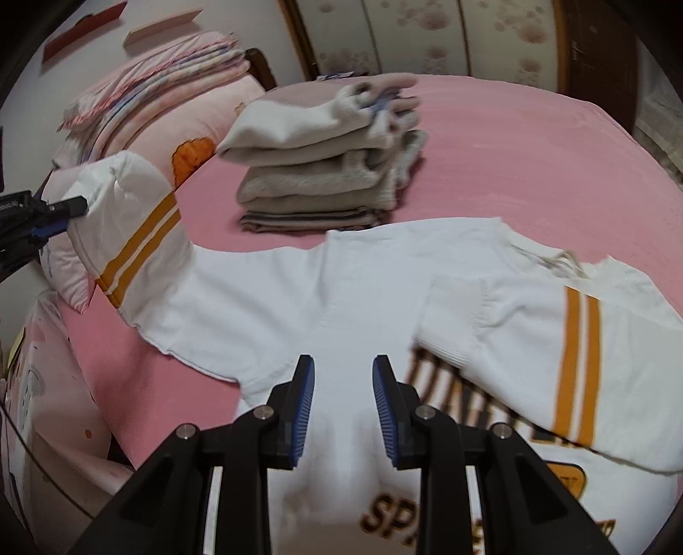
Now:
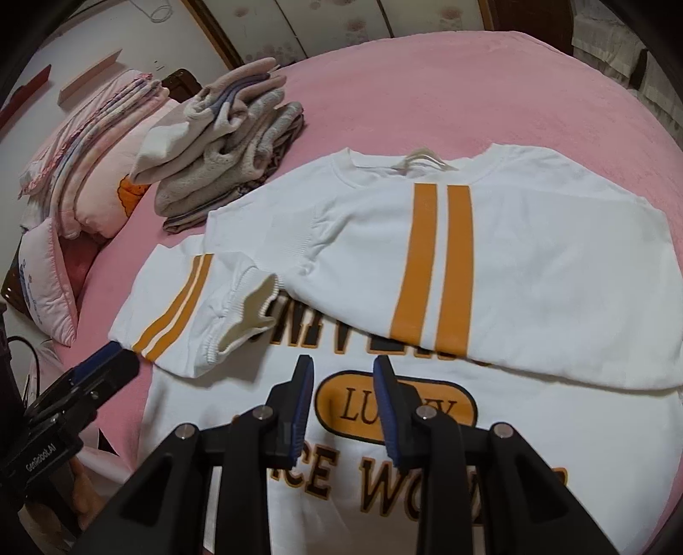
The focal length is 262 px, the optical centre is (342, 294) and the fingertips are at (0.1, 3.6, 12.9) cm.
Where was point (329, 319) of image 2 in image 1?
[500, 407]
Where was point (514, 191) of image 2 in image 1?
[624, 312]
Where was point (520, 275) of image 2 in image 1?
[623, 388]
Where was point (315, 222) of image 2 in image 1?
[485, 299]
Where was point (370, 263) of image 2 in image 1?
[535, 359]
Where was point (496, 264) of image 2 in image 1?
[611, 377]
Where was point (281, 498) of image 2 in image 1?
out of view
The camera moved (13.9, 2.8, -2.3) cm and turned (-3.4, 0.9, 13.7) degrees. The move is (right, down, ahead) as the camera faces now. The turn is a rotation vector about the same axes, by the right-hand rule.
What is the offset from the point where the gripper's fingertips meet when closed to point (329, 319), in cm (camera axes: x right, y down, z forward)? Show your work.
Match in image 1: (500, 407)
Lens distortion: too large to triangulate
Depth by eye ≈ 18.4 cm
Right of the camera = (x − centre x) × depth / focal length = (329 − 342) × 18.4 / 262 = -0.9 cm
Down from the camera = (y − centre y) × depth / focal length = (319 − 294) × 18.4 / 262 = 1.8 cm
From the fingertips = (right, down, depth) − fingertips = (-0.9, 1.8, 18.4) − (0.1, 3.6, 12.9) = (-1.0, -1.8, 5.5) cm
Between the fingers? no
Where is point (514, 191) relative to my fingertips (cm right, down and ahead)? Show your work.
Match in image 1: (624, 312)
Lens distortion: too large to triangulate
Depth by eye ≈ 17.5 cm
Right of the camera ≈ 14.6 cm
Down from the camera ≈ -8.8 cm
From the fingertips = (right, down, depth) − fingertips = (14.6, -8.8, 17.5) − (0.1, 3.6, 12.9) = (14.5, -12.4, 4.6) cm
Between the fingers? no
